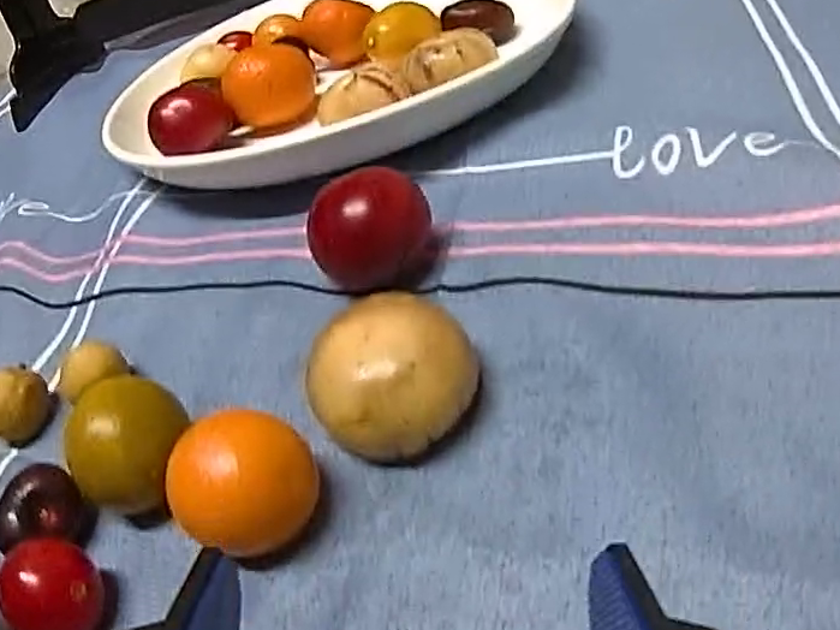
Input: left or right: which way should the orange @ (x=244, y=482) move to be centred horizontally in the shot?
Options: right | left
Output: right
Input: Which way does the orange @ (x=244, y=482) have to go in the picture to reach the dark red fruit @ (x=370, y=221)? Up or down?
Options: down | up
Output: up
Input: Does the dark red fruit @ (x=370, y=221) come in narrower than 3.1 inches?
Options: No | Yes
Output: Yes
